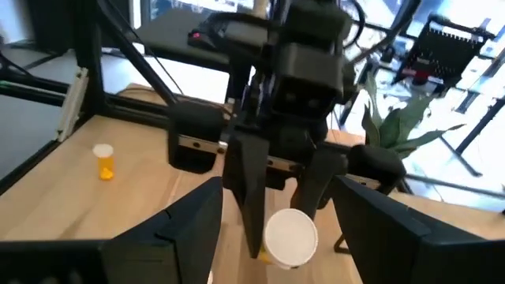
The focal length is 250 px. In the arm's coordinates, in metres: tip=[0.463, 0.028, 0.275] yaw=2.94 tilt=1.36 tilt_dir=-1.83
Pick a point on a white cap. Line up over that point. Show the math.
White cap: at (289, 237)
Going straight down, the gripper lands at: (263, 234)
Offset right in the picture ≈ 0.014 m
Offset up in the picture ≈ -0.001 m
Picture right, in the arm's axes = (cos(yaw), sin(yaw)) = (cos(2.94), sin(2.94)) = (-0.980, 0.200)
Picture up, in the arm's axes = (-sin(yaw), cos(yaw)) = (-0.200, -0.980)
Move = offset right × picture right + offset up × picture up = 0.014 × (-0.980, 0.200) + (-0.001) × (-0.200, -0.980) = (-0.014, 0.004) m
Target = tip + move = (0.463, 0.028) + (-0.014, 0.004) = (0.449, 0.032) m
Length of the move = √((-0.014)² + 0.004²) = 0.015 m
Lined up before moving (within 0.02 m)? 0.015 < 0.02, so yes
